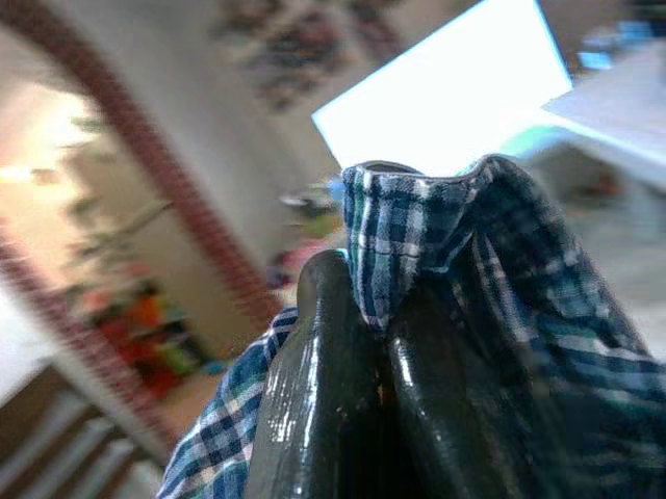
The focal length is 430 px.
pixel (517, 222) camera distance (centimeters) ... 9.1
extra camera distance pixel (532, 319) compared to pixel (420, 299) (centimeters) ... 2.2
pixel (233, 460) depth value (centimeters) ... 10.5
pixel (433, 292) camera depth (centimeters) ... 7.5
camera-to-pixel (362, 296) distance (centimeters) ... 7.2
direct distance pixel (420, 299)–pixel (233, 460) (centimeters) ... 6.9
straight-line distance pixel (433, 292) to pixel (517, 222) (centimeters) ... 3.1
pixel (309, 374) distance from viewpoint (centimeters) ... 6.0
